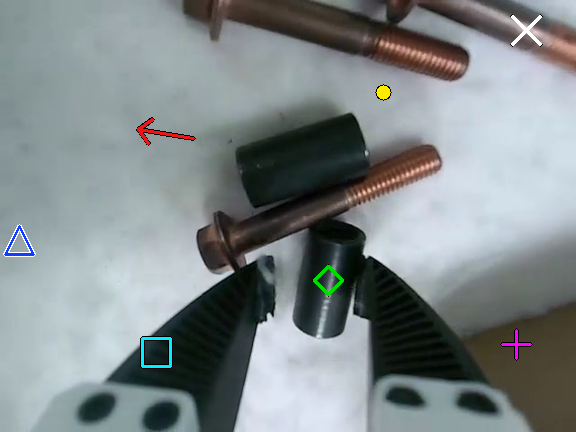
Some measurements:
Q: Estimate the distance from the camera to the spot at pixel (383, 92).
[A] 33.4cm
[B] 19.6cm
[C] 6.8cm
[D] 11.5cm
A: D
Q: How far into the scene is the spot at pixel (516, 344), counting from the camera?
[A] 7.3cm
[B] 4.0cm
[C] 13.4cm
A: C
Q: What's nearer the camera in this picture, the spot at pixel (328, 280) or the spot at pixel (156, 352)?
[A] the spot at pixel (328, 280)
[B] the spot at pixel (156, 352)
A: B
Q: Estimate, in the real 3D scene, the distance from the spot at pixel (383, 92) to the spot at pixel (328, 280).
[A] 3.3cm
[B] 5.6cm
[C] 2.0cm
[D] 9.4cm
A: B
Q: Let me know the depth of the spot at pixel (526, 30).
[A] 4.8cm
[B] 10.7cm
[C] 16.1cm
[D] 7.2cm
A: B
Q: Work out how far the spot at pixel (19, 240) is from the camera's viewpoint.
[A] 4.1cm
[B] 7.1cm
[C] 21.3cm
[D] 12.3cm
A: D
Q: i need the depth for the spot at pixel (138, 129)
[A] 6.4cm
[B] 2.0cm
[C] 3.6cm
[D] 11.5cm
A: D
